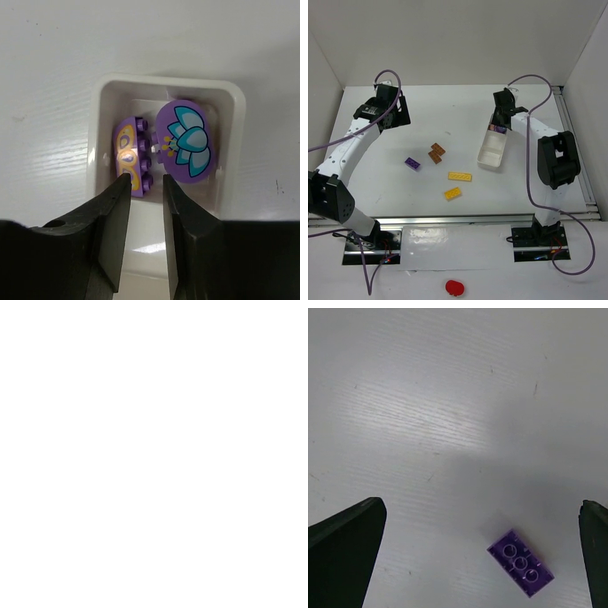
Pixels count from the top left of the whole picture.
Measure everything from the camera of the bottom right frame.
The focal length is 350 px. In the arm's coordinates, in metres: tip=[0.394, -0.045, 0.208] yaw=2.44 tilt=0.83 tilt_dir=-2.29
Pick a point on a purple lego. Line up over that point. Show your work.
Purple lego: at (519, 563)
Spot straight below the gripper: (482, 475)
Gap right in the image ≈ 0.038 m
Gap up in the image ≈ -0.083 m
Image right, in the arm's axes = (cos(yaw), sin(yaw)) = (cos(2.44), sin(2.44)) = (-0.764, 0.645)
Image up, in the arm's axes = (-sin(yaw), cos(yaw)) = (-0.645, -0.764)
Move = gap right × image right + gap up × image up = 0.038 × (-0.764, 0.645) + (-0.083) × (-0.645, -0.764) = (0.025, 0.088) m
Target = tip + move = (0.394, -0.045) + (0.025, 0.088) = (0.419, 0.043) m
Distance to move = √(0.025² + 0.088²) = 0.091 m
Lined up to begin with (within 0.02 m)? 0.091 ≥ 0.02, so no
